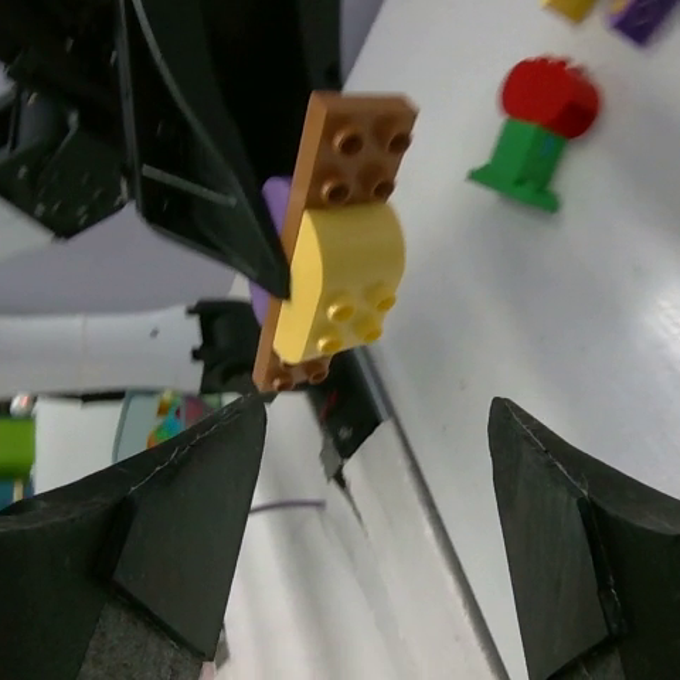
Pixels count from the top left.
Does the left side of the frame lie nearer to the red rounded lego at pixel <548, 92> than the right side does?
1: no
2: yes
1
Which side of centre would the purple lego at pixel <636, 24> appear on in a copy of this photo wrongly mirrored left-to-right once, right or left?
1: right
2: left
2
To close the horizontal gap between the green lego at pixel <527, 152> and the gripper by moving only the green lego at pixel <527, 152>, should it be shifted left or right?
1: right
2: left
2
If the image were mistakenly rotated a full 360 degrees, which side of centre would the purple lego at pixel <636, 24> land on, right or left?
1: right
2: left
1
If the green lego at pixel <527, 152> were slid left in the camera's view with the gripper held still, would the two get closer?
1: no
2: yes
2
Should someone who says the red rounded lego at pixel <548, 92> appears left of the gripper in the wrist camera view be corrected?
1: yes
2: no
1
